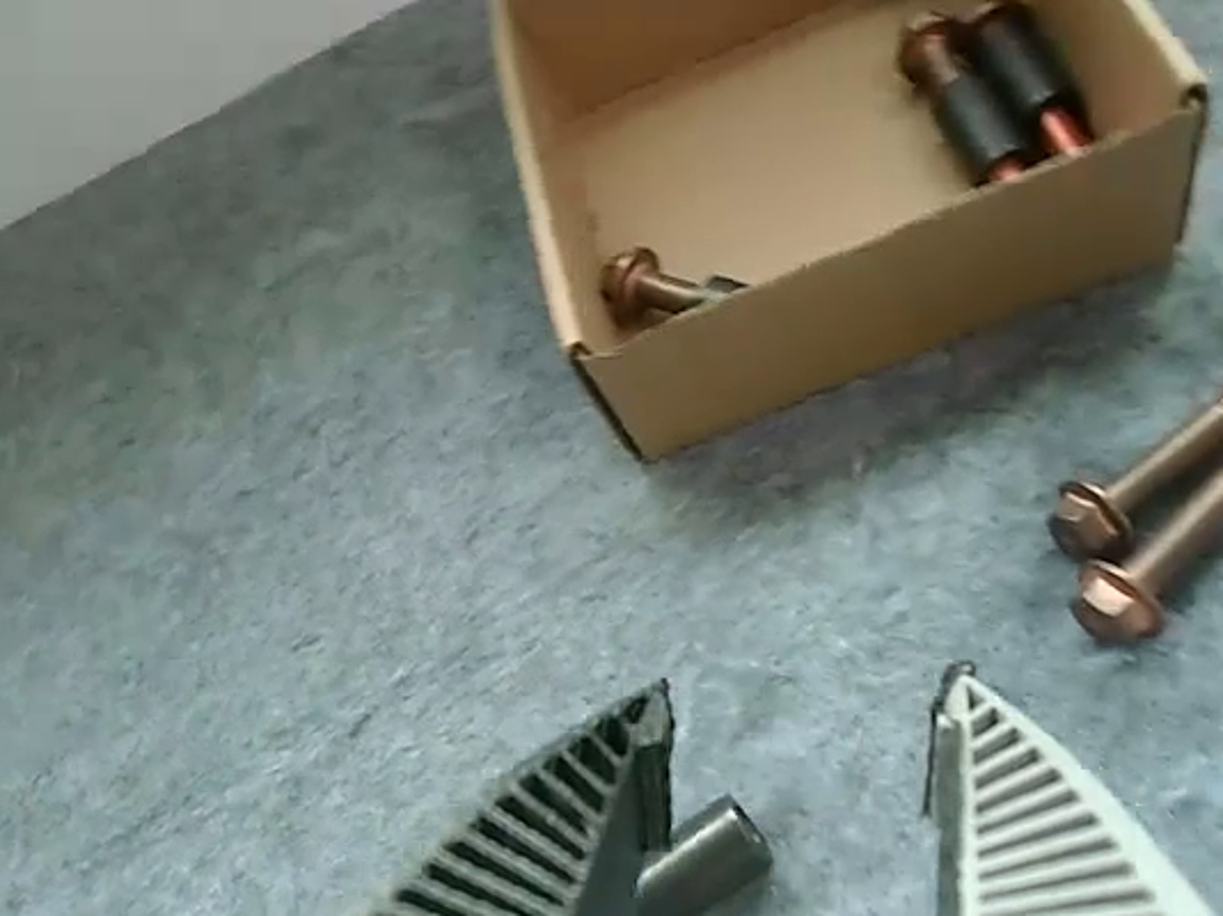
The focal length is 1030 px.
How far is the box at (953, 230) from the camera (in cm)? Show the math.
True size ≈ 16.1 cm
Edges: (532, 230), (1185, 230)
Size in pixels = 1185 - 532 = 653 px
Distance = focal length · true size / size in pixels = 1030 · 16.1 / 653 = 25.4 cm
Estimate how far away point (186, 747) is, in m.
0.283
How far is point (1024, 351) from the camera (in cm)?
26.3
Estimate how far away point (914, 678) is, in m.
0.232
